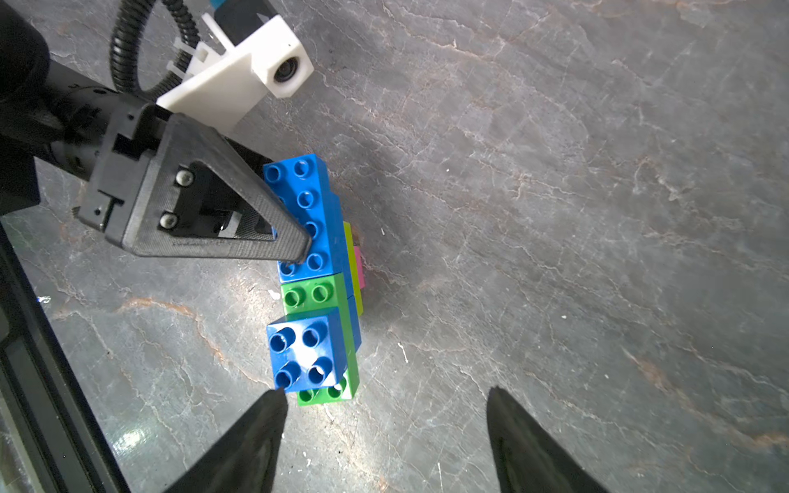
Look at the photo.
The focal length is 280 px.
### Any idea how wide the blue square brick at (305, 336) is?
Width-wise, the blue square brick at (305, 336) comes in at 36 millimetres.

### Tell me how far into the scene the blue square brick at (305, 336) sits, measured from the camera.
The photo places the blue square brick at (305, 336) at a depth of 133 millimetres.

